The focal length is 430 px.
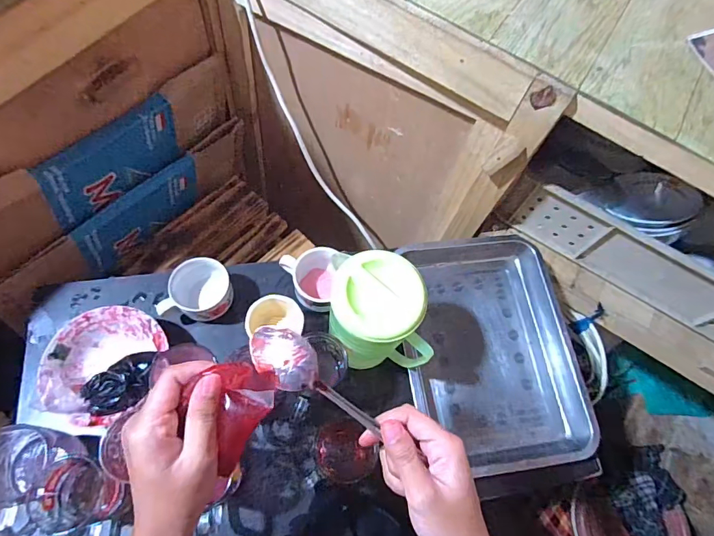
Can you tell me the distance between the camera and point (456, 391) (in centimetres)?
66.0

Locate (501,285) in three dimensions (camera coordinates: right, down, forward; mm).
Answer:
(248, 29, 741)

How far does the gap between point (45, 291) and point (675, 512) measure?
141.6cm

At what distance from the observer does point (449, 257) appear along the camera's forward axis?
739mm

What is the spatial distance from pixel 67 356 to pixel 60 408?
7.0 cm

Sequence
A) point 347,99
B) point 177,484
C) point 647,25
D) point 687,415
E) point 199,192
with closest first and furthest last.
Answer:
point 177,484, point 647,25, point 347,99, point 199,192, point 687,415

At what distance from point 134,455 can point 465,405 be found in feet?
1.647

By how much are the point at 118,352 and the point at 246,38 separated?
575 millimetres

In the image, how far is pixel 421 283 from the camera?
0.500 metres

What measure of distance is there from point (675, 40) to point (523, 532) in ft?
4.108

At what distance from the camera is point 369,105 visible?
76.2 cm

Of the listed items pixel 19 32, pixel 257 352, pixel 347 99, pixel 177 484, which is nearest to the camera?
pixel 177 484

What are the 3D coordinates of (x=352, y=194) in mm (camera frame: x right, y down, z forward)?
(-9, -166, 973)

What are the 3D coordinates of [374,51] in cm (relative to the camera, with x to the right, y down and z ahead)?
(2.7, -32.5, 65.1)

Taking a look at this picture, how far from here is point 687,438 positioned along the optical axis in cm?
123.7

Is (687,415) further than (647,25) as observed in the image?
Yes

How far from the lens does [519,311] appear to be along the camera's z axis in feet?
2.375

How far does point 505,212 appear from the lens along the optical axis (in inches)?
31.87

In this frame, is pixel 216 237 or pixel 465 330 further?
pixel 216 237

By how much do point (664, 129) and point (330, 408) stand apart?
0.555 m

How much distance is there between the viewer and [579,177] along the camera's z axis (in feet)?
2.568

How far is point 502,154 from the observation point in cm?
62.5

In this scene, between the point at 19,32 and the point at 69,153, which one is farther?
the point at 69,153
